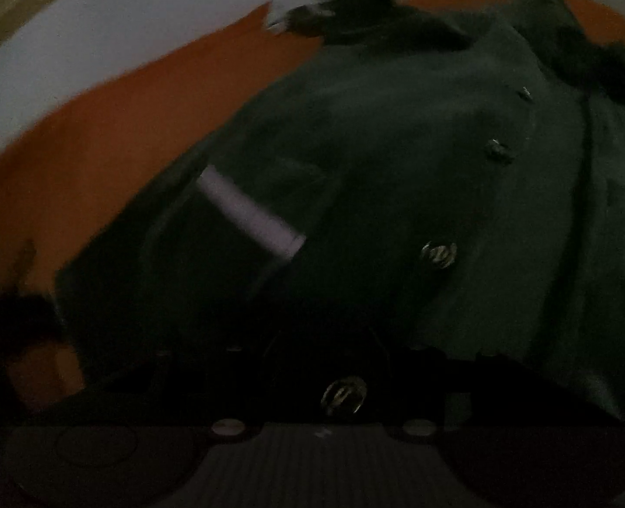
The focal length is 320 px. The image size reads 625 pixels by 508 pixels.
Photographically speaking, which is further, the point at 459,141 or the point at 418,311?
the point at 459,141

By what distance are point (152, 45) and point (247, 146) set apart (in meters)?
0.69

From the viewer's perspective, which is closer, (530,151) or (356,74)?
(530,151)

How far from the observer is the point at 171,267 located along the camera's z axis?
0.585ft

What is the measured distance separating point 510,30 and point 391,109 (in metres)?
0.22

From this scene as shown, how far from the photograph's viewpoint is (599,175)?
13.0cm

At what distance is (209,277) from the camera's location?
0.16 metres

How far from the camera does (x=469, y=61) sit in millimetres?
223

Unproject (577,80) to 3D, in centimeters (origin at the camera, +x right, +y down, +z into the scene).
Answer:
(23.7, -16.3, 18.8)

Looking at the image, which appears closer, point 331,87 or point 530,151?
point 530,151

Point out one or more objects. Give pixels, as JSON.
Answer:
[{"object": "metal button", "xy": [344, 395]}]

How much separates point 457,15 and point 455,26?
0.03 metres

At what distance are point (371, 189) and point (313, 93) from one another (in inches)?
4.97

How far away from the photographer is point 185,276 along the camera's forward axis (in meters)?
0.17

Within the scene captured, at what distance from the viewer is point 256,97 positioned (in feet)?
0.86

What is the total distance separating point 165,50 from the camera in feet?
2.07

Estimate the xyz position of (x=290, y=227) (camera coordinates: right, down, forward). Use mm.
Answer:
(-11, -13, 161)

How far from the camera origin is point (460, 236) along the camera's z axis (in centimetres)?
13.4
